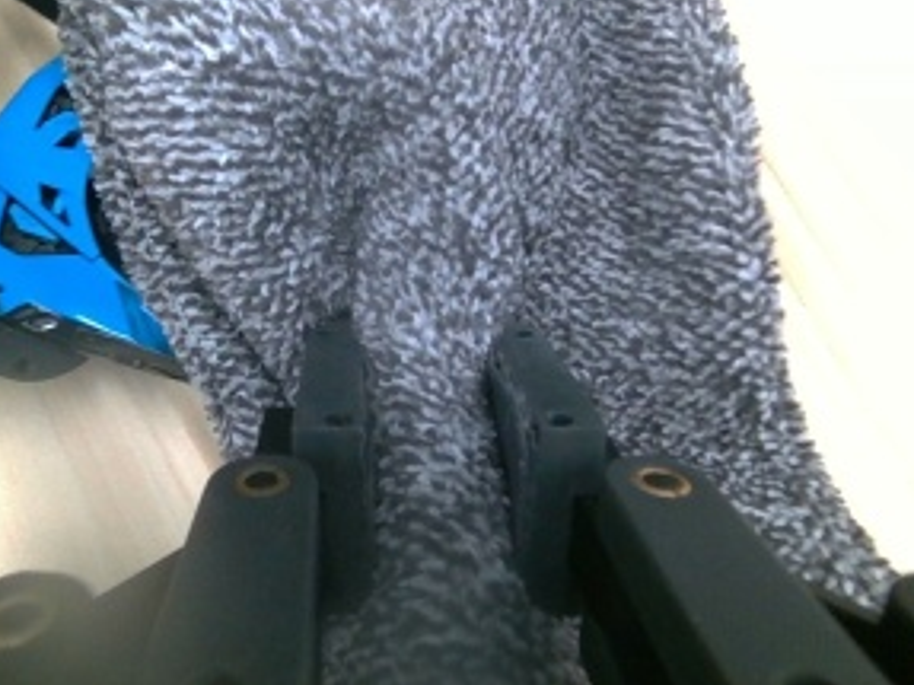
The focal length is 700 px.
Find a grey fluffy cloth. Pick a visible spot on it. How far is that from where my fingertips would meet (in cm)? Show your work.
Where the fingertips would meet: at (413, 370), depth ~ 11.2 cm
Grey fluffy cloth: at (450, 154), depth ~ 9.8 cm
Ahead = object depth - fingertip depth = 9.8 - 11.2 = -1.4 cm
Right of the fingertips ~ 0.4 cm
Down from the fingertips ~ -3.1 cm
Distance = sqrt(ahead**2 + right**2 + down**2) = sqrt((-1.4)**2 + 0.4**2 + (-3.1)**2) = 3.4 cm
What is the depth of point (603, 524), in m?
0.066
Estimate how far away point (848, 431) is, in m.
0.147
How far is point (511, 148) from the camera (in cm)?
10.3
